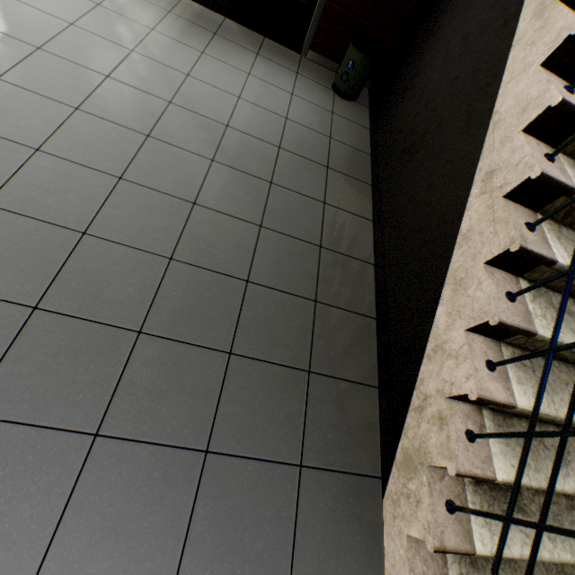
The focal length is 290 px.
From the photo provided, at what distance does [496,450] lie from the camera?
1354mm

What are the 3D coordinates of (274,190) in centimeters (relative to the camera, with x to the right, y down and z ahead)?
(-11, -82, 242)

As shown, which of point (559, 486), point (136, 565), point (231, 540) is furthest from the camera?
point (559, 486)

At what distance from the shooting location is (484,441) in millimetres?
1355

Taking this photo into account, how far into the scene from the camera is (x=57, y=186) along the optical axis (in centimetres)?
178

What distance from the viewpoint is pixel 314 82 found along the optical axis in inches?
138

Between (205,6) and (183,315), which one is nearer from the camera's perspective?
(183,315)

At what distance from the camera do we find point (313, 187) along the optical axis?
2604 millimetres

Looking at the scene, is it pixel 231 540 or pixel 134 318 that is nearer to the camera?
pixel 231 540

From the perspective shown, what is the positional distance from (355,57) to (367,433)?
3.76 meters

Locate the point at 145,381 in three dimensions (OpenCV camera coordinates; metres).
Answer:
(-0.72, 0.48, 1.46)

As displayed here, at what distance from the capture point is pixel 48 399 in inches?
51.3

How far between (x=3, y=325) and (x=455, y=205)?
8.45 ft

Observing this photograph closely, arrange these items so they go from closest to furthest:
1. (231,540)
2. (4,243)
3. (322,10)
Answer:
(231,540)
(4,243)
(322,10)

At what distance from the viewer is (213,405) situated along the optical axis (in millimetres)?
1516

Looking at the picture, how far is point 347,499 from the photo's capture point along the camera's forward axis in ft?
5.00

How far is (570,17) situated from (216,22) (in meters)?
3.50

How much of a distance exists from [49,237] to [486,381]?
2.37 metres

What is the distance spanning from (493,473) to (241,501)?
1164 millimetres

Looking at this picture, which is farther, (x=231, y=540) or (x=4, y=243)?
(x=4, y=243)

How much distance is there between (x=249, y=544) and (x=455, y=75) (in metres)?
3.33

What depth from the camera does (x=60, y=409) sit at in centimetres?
130

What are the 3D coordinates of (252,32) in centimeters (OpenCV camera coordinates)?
(-43, -316, 357)
